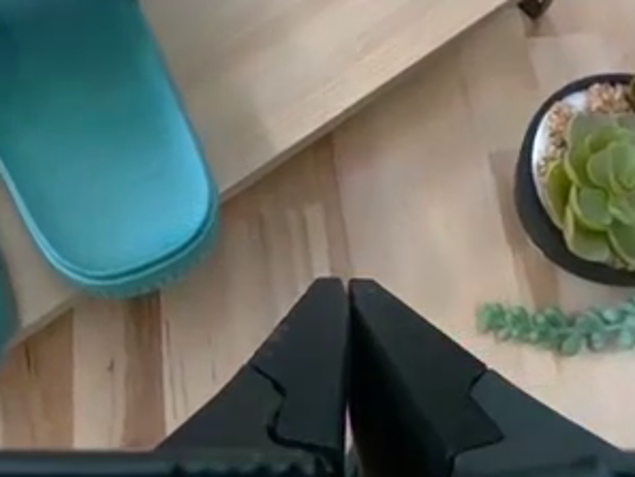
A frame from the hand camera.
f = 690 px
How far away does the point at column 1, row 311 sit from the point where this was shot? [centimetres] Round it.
Roughly 27 centimetres from the viewpoint.
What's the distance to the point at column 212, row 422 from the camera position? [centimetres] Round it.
Around 6 centimetres.
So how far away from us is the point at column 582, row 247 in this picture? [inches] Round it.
Depth: 12 inches.
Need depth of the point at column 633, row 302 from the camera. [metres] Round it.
The depth is 0.35 metres.
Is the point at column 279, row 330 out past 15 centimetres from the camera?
No.
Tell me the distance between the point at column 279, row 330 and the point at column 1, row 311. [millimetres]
Close to 221 millimetres.
